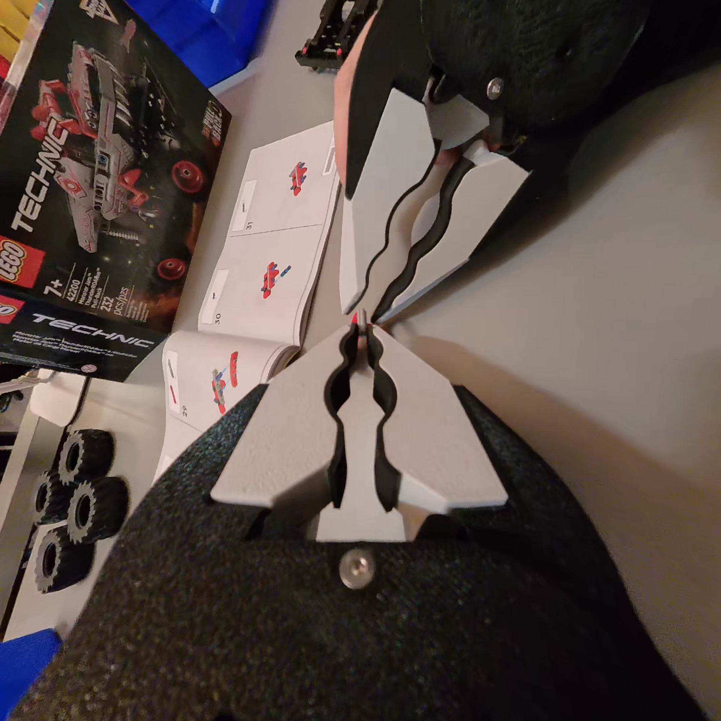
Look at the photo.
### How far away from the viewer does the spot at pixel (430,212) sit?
About 193 millimeters.

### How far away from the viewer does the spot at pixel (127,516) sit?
About 283 millimeters.

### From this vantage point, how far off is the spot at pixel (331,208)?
About 236 millimeters.

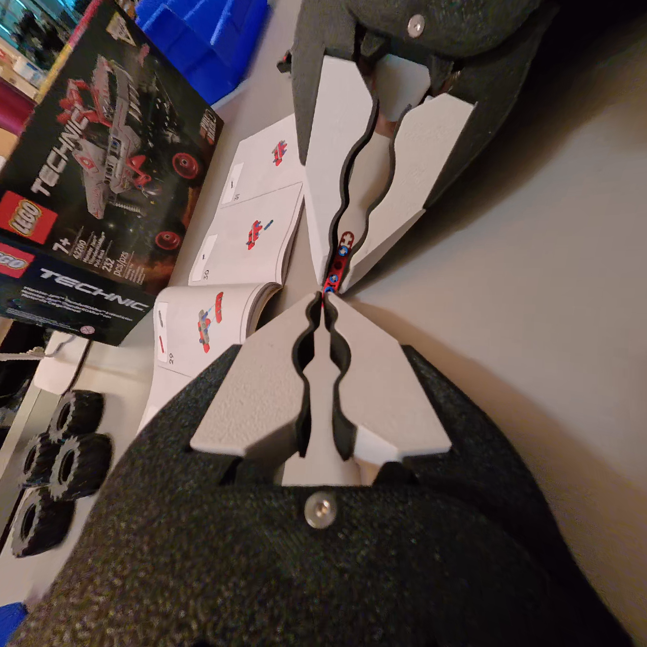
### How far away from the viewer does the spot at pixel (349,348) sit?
About 96 millimeters.

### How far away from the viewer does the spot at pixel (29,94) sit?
About 1468 millimeters.

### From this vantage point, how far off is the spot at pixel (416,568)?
About 43 millimeters.

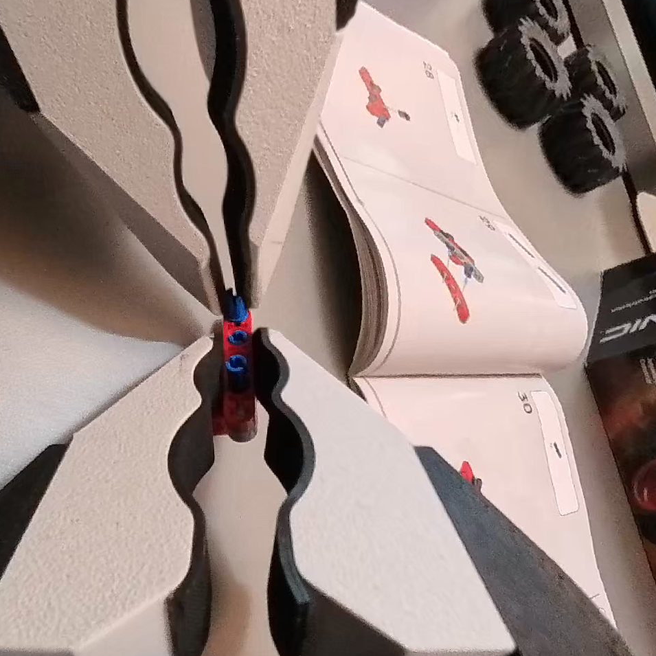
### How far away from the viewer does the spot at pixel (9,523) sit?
About 70 millimeters.

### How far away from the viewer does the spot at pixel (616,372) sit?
About 308 millimeters.

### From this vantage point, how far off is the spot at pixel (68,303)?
About 133 millimeters.

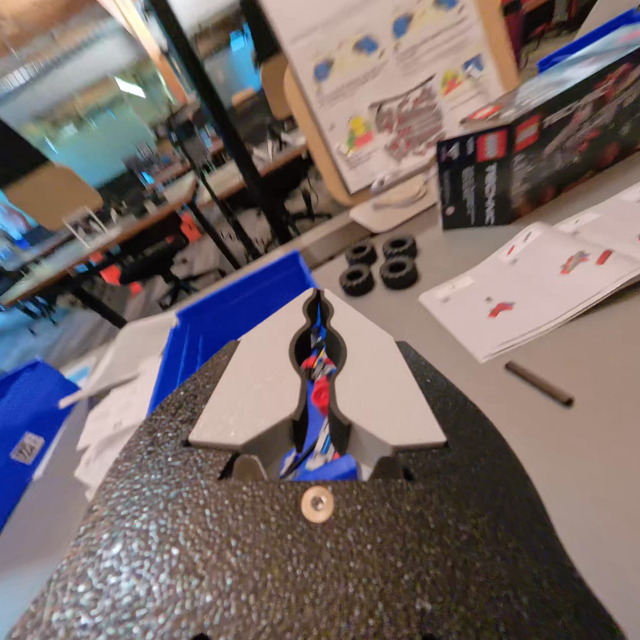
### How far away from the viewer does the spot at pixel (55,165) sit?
About 1296 millimeters.

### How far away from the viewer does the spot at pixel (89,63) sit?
About 4304 millimeters.

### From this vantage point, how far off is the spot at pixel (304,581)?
About 41 millimeters.

